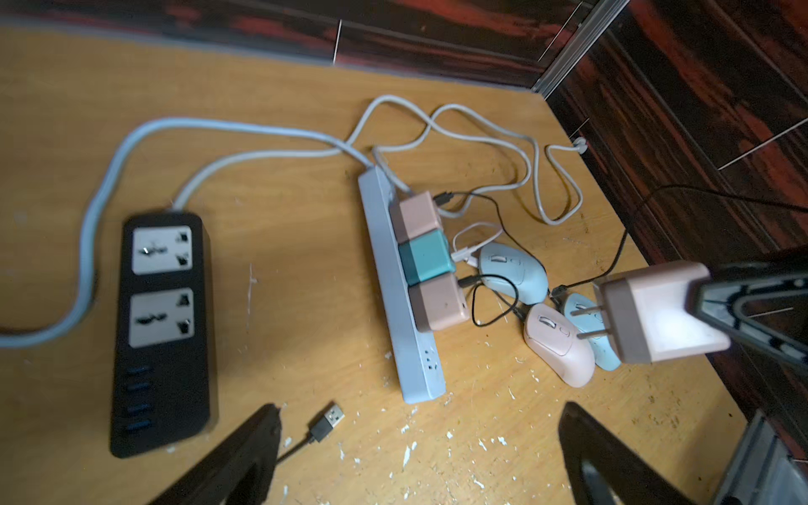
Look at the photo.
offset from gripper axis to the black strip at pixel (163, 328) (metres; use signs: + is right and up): (-0.171, -0.040)
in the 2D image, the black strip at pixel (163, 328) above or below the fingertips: above
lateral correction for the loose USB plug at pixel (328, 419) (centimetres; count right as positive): -7.1
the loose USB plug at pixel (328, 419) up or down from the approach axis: down
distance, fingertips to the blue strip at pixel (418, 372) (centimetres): 14.8
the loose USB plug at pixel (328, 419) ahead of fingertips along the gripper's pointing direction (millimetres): 89
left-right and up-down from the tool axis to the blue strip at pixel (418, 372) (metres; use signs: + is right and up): (0.004, -0.100)
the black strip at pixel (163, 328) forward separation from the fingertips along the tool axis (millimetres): 89
